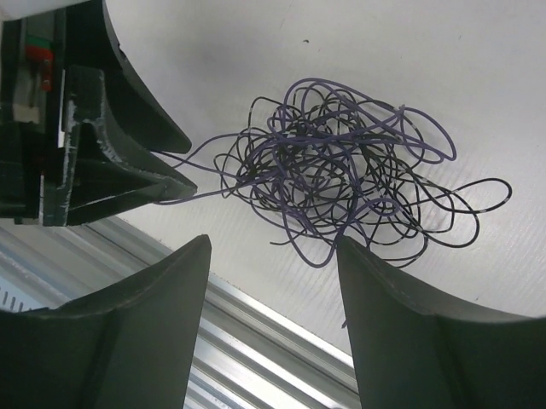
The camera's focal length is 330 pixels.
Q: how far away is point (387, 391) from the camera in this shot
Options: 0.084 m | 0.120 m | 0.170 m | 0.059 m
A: 0.084 m
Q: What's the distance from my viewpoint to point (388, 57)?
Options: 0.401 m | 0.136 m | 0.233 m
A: 0.233 m
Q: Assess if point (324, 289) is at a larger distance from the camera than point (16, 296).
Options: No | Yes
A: No
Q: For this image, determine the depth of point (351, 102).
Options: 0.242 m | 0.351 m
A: 0.242 m
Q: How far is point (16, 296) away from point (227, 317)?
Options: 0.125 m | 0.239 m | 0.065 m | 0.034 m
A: 0.239 m
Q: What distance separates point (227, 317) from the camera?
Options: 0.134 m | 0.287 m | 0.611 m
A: 0.287 m
